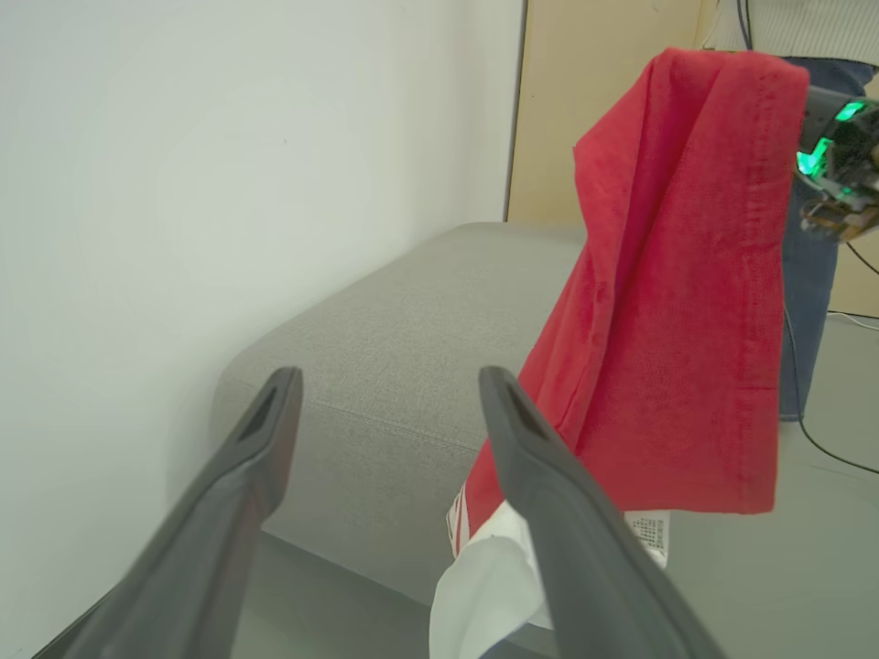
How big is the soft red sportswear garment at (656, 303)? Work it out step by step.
Actual size: about 23.3 cm
Endpoints: (640, 508), (678, 50)
Size in the image = sqrt((678 - 640)^2 + (508 - 50)^2) = 460 px
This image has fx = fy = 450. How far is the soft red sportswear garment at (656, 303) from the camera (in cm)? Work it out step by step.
Distance = focal length * actual size / size in the image = 450 * 23.3 / 460 = 22.8 cm
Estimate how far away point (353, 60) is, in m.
0.81
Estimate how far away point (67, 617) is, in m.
0.54
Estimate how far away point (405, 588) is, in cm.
49.5
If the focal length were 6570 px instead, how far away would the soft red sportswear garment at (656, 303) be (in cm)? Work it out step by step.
Distance = focal length * actual size / size in the image = 6570 * 23.3 / 460 = 332.8 cm
